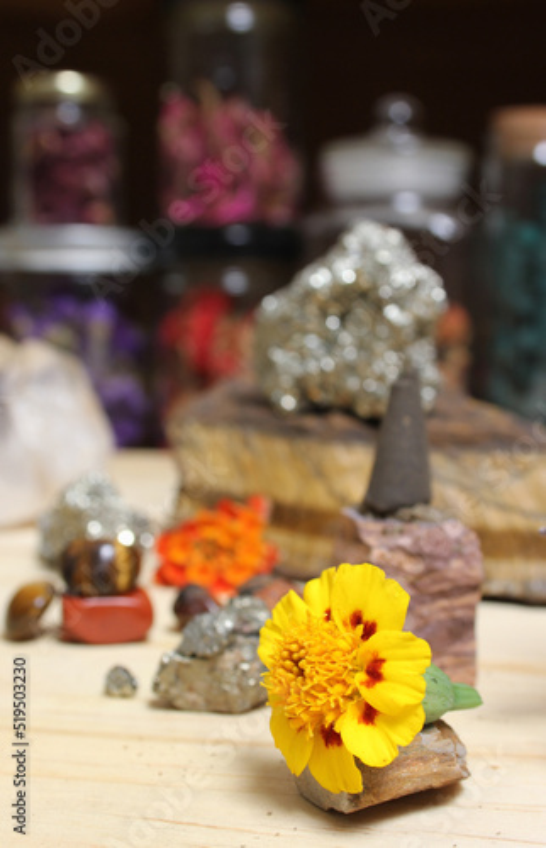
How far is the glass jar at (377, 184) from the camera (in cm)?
60.6
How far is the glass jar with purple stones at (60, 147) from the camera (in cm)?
64.7
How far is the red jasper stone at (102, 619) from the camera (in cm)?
38.6
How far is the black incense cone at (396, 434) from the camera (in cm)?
36.1
